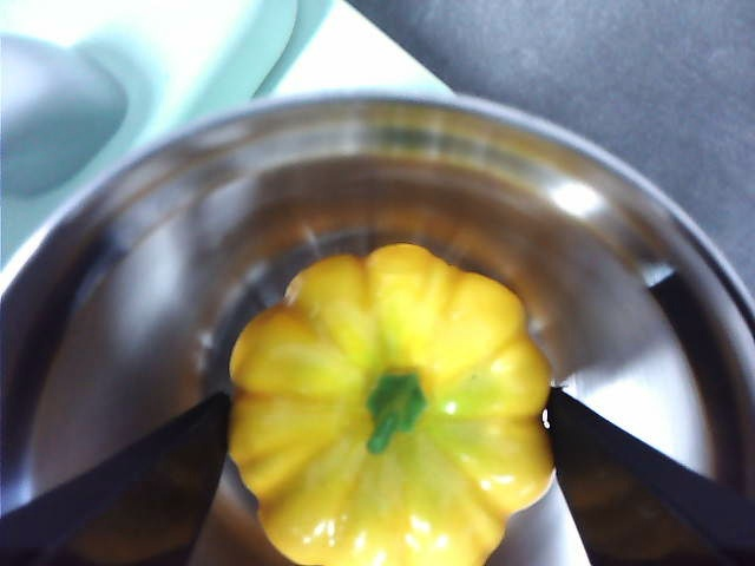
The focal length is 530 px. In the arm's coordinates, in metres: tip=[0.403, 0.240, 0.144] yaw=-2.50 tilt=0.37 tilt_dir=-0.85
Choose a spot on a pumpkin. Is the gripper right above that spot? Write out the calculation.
Pumpkin: pixel (389, 342)
Where the gripper would land: (390, 409)
Error right in the picture ≈ 0.000 m
Error up in the picture ≈ 0.018 m
Picture right, in the arm's axes = (cos(yaw), sin(yaw)) = (cos(-2.50), sin(-2.50)) = (-0.801, -0.598)
Picture up, in the arm's axes = (-sin(yaw), cos(yaw)) = (0.598, -0.801)
Move = error right * picture right + error up * picture up = 0.000 * (-0.801, -0.598) + 0.018 * (0.598, -0.801) = (0.011, -0.014) m
Target = tip + move = (0.403, 0.240) + (0.011, -0.014) = (0.414, 0.226) m
Distance to move = sqrt(0.011^2 + (-0.014)^2) = 0.018 m
Lined up (within 0.02 m)? 0.018 < 0.02, so yes
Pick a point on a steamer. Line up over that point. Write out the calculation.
Steamer: pixel (389, 118)
Where the gripper would land: (390, 409)
Error right in the picture ≈ 0.000 m
Error up in the picture ≈ 0.060 m
Picture right, in the arm's axes = (cos(yaw), sin(yaw)) = (cos(-2.50), sin(-2.50)) = (-0.801, -0.598)
Picture up, in the arm's axes = (-sin(yaw), cos(yaw)) = (0.598, -0.801)
Move = error right * picture right + error up * picture up = 0.000 * (-0.801, -0.598) + 0.060 * (0.598, -0.801) = (0.036, -0.048) m
Target = tip + move = (0.403, 0.240) + (0.036, -0.048) = (0.439, 0.192) m
Distance to move = sqrt(0.036^2 + (-0.048)^2) = 0.060 m
Lined up before moving (within 0.02 m)? 0.060 >= 0.02, so no
